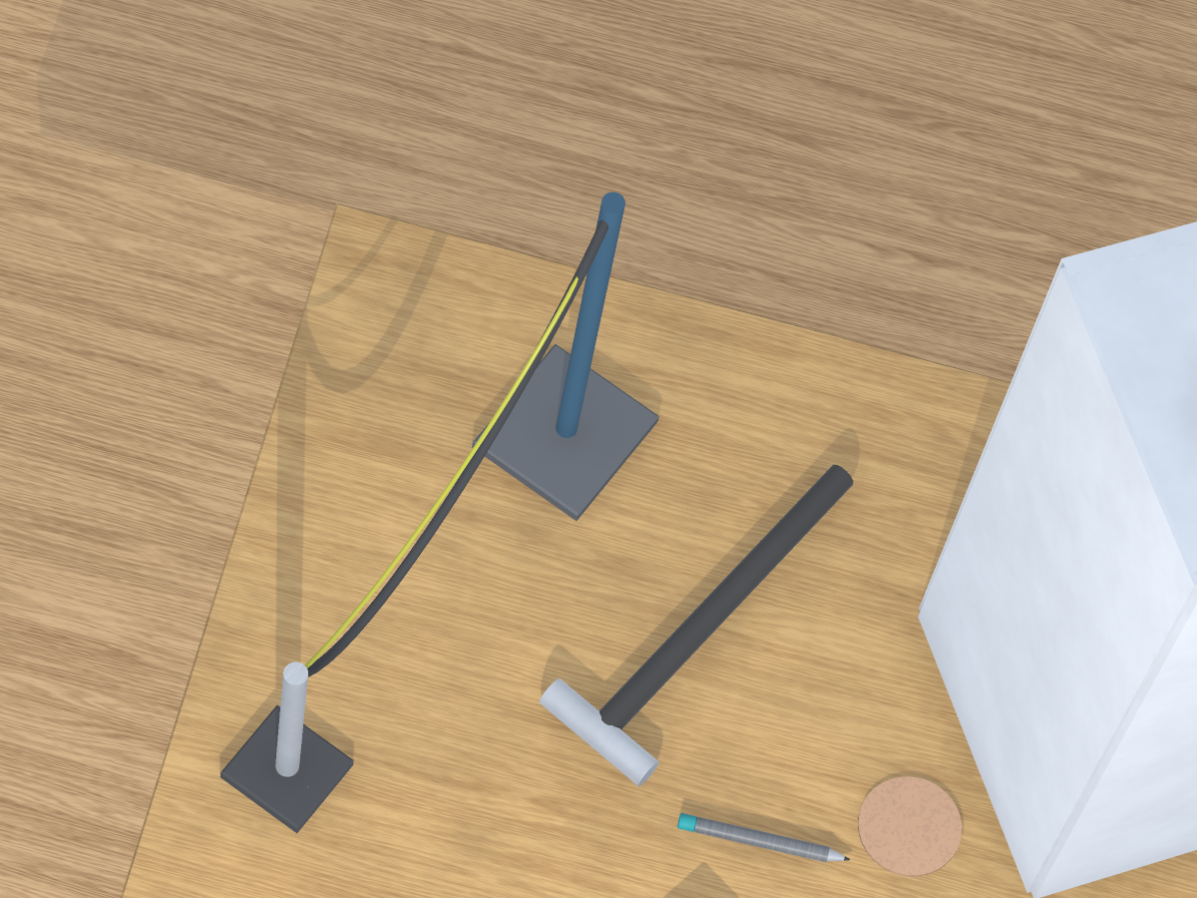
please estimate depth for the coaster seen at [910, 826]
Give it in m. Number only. 3.85
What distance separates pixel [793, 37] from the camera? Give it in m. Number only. 5.15
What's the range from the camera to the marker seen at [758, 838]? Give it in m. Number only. 3.82
